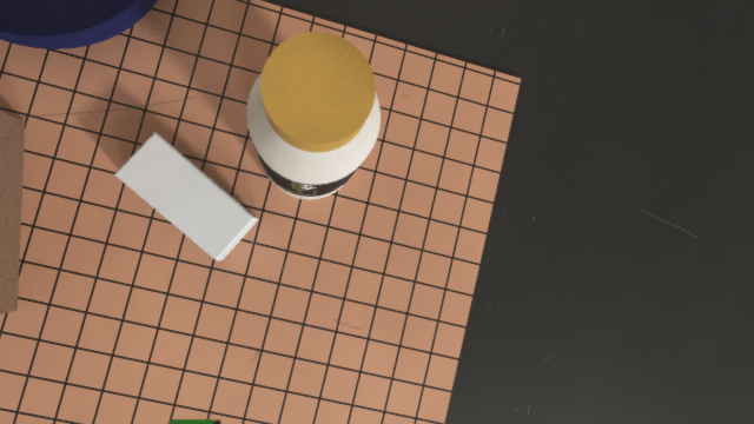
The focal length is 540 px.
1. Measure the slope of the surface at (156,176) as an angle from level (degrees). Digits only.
0
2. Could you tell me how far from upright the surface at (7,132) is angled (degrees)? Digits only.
0
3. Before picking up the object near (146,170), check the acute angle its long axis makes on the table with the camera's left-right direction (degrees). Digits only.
41
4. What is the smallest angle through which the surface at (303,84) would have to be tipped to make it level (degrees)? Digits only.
0
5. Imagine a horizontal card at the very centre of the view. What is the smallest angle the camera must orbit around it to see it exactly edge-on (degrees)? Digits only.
81
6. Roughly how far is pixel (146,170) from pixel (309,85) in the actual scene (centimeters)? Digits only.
10.1
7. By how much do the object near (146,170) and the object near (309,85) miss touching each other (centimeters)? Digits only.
1.6
